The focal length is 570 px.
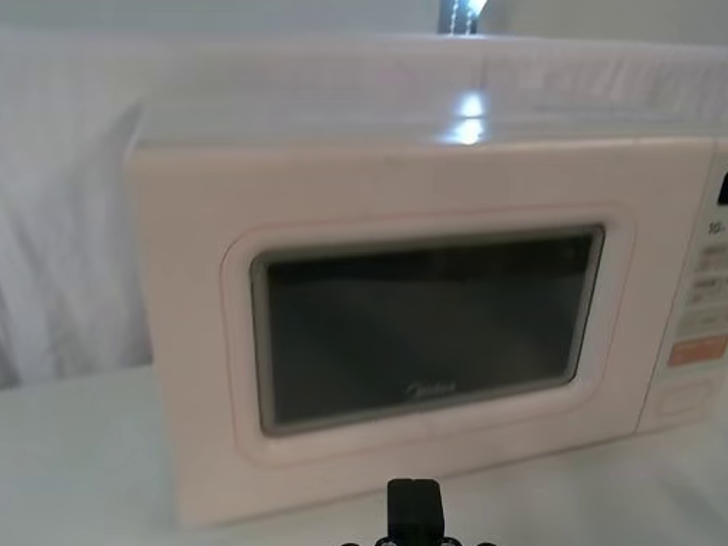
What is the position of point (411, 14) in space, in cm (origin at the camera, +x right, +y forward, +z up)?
(6.9, 83.1, 37.5)

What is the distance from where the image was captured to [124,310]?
59.3cm

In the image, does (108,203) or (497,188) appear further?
(108,203)

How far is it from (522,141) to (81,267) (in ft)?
1.468

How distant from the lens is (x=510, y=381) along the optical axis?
391 millimetres

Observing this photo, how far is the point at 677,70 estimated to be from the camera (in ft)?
2.475

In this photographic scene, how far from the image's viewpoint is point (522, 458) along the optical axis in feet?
1.421

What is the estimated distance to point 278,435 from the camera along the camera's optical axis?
1.140 feet

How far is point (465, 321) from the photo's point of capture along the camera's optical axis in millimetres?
358

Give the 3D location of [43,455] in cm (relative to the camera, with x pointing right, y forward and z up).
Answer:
(-24.7, 43.4, -14.1)

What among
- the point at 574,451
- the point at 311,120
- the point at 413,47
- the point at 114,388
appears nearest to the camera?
the point at 311,120

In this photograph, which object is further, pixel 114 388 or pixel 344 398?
pixel 114 388

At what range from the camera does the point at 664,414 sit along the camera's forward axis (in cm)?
44.8

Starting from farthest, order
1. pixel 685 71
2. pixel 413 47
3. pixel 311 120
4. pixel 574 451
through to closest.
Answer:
pixel 685 71 → pixel 413 47 → pixel 574 451 → pixel 311 120

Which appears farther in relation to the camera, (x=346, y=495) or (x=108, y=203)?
(x=108, y=203)

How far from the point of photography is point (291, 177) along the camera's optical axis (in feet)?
0.922

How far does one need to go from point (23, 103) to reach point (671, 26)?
3.143 feet

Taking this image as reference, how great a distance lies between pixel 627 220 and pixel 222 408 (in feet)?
0.902

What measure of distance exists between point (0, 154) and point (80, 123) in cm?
7.2

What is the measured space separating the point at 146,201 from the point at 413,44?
0.437m

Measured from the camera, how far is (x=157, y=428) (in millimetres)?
467

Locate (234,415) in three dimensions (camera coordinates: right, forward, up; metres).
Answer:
(-0.075, 0.327, -0.083)

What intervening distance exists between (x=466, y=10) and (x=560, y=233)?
0.625m
